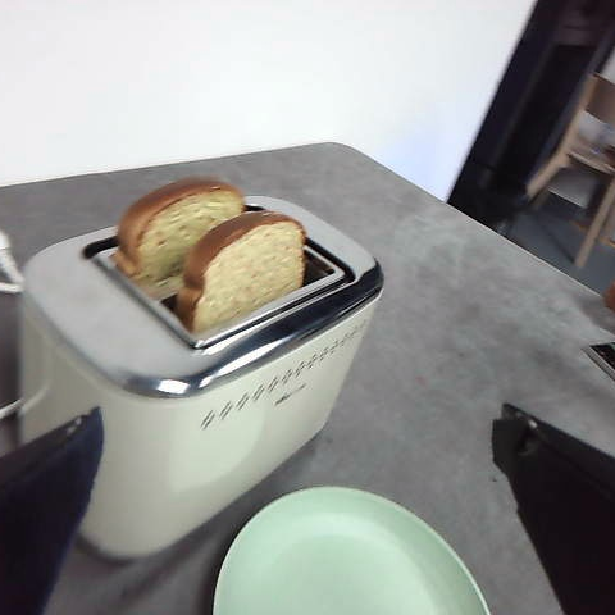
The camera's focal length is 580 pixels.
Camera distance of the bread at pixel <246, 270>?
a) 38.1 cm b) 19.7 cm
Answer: a
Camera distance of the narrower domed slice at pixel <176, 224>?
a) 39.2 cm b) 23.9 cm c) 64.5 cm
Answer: a
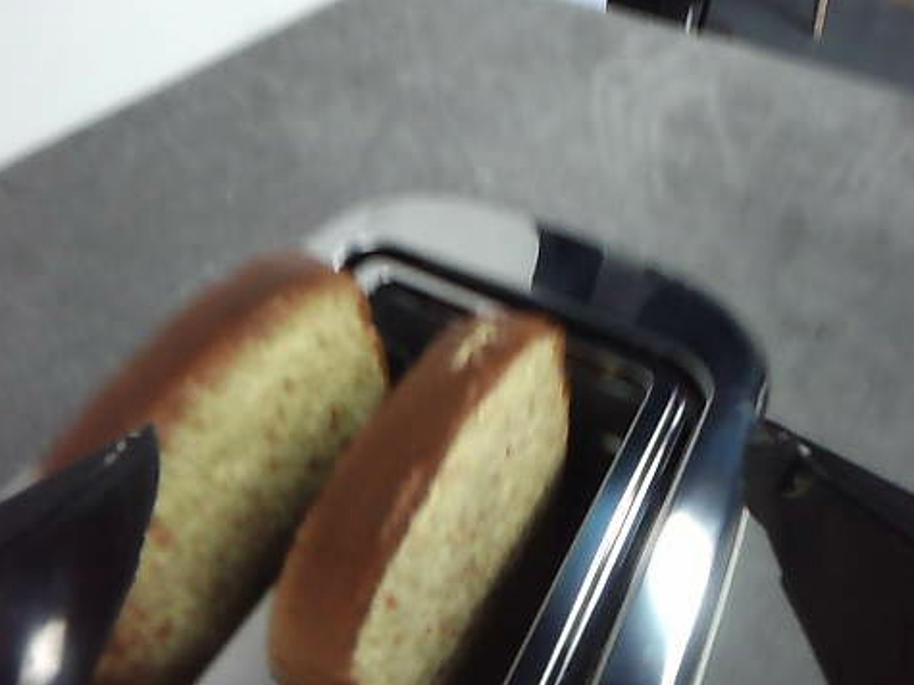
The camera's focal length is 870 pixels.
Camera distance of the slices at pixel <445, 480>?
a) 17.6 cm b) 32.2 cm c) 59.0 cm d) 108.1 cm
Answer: a
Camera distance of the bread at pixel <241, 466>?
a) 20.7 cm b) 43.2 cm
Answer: a
